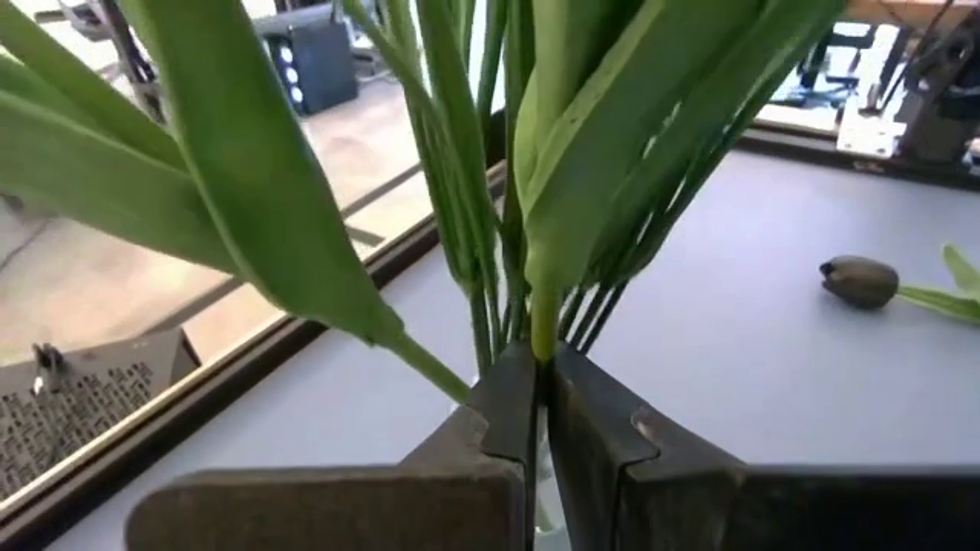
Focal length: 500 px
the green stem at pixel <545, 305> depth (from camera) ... 3.8 inches.
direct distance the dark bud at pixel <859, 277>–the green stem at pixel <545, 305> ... 13.7 inches.
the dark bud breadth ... 1.3 inches.
